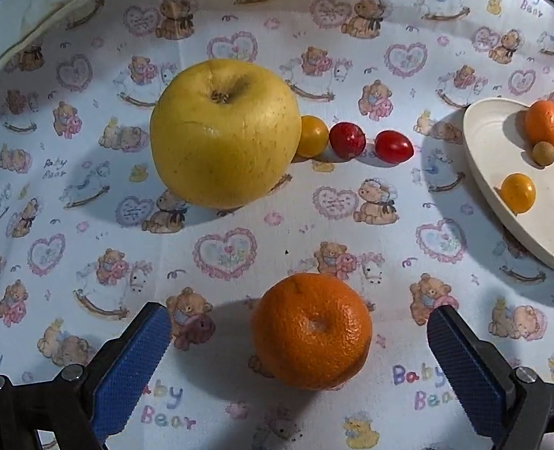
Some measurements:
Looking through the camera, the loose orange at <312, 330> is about 111 millimeters away.
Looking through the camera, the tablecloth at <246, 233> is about 182 millimeters away.
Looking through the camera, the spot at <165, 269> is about 169 millimeters away.
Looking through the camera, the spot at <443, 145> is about 224 millimeters away.
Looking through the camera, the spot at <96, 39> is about 176 millimeters away.
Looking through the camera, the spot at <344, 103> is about 232 millimeters away.
